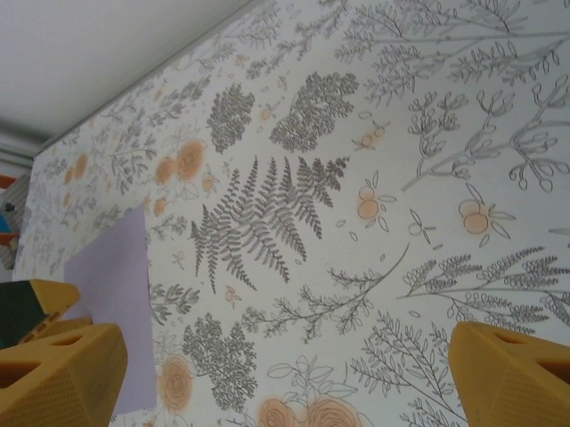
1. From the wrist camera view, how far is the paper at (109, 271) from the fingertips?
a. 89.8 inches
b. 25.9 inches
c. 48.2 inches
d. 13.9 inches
d.
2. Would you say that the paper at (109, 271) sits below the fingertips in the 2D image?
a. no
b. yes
a.
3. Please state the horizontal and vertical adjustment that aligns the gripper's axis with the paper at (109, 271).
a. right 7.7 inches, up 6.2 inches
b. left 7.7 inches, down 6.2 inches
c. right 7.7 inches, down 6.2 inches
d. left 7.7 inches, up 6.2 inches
b.
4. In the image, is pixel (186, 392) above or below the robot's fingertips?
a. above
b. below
b.
